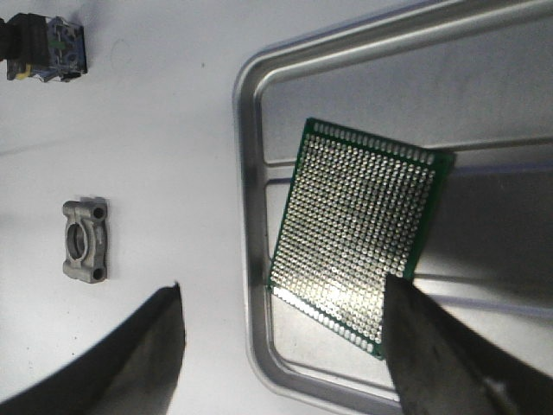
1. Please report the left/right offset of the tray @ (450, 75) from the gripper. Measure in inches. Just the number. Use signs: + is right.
+2.2
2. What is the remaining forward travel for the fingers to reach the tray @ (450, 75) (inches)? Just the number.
2.0
